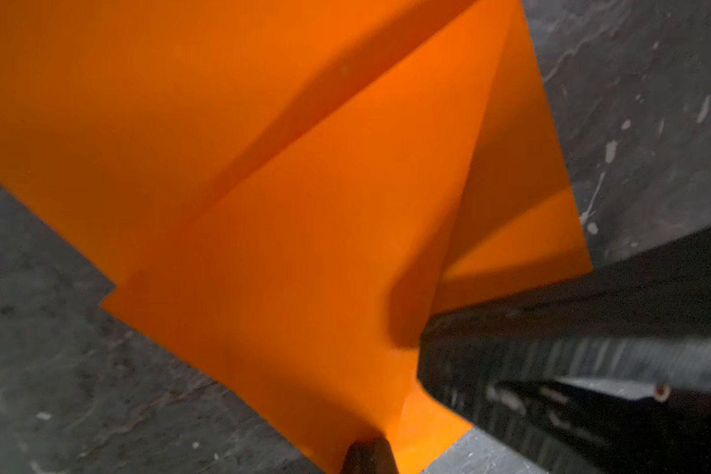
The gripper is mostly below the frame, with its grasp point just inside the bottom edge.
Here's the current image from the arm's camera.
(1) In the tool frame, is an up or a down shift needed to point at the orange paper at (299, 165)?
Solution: In the tool frame, pointing straight at the orange paper at (299, 165) requires the gripper to move up.
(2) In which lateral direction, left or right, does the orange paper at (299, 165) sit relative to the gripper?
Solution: To center on the orange paper at (299, 165), the arm must translate left.
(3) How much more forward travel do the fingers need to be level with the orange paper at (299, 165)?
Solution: In the pointing direction, the distance still to close between the jaws and the orange paper at (299, 165) is 7 mm.
